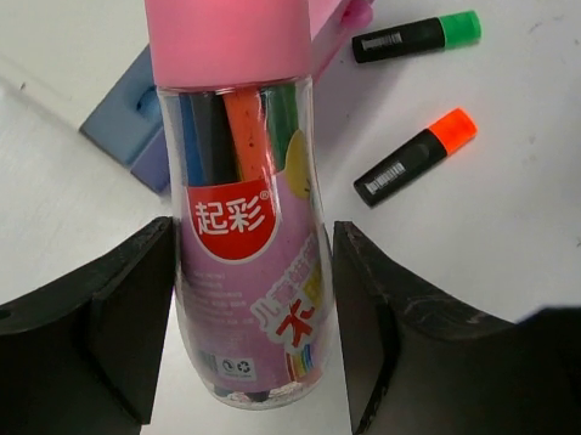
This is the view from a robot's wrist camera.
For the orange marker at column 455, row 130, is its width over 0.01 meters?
Yep.
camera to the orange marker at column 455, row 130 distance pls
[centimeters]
Approx. 37.0 centimeters.
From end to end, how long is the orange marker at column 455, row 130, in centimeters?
Approx. 10.7 centimeters.
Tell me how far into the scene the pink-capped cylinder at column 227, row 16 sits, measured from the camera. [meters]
Approx. 0.111 meters.
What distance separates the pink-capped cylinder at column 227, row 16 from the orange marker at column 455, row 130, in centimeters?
Approx. 30.1 centimeters.
